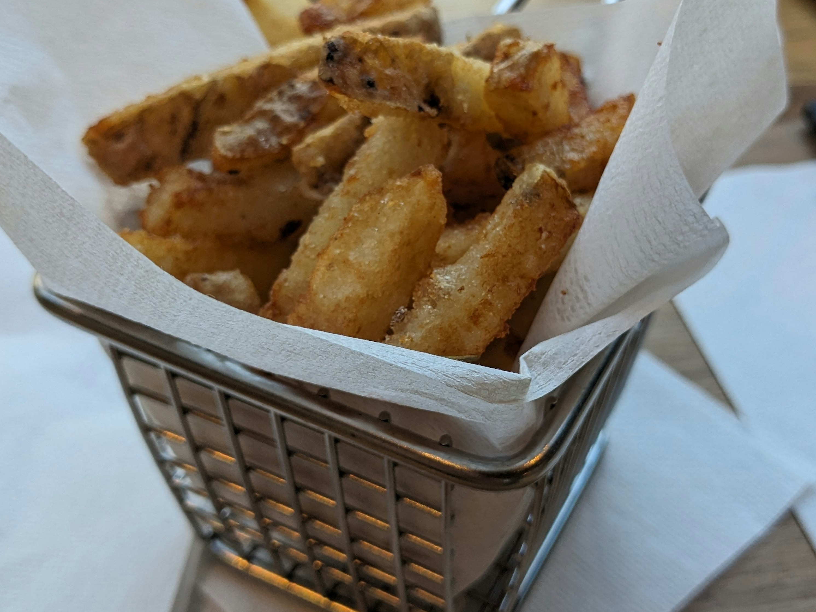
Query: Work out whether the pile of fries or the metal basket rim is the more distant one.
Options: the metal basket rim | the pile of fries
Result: the pile of fries
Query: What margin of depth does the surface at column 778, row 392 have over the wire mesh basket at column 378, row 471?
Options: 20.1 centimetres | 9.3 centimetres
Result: 9.3 centimetres
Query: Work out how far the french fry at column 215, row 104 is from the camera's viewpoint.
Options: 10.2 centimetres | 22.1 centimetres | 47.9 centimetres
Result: 22.1 centimetres
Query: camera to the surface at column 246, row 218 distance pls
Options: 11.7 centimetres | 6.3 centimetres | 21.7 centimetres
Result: 21.7 centimetres
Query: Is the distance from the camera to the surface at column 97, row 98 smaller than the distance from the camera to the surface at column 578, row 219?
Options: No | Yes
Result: No
